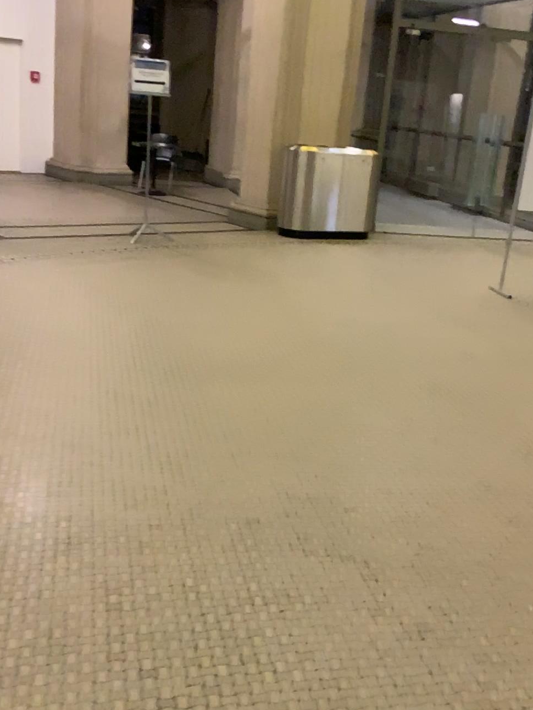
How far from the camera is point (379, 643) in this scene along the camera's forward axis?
2504 millimetres

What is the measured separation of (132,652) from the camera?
2.36m

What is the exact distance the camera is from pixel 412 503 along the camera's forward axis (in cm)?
342

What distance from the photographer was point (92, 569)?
2741mm

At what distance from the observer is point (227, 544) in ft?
9.76

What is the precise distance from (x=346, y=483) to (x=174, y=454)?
28.6 inches

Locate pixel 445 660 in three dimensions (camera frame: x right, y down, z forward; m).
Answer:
(0.50, 0.86, 2.45)

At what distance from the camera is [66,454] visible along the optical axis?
11.6 ft

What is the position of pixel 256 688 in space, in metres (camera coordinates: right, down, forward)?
(-0.03, 0.86, 2.26)

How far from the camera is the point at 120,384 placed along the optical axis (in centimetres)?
440

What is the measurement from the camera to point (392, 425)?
4203mm

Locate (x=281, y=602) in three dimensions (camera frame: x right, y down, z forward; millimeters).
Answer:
(45, 756, 2671)

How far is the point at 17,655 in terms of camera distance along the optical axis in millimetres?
2304
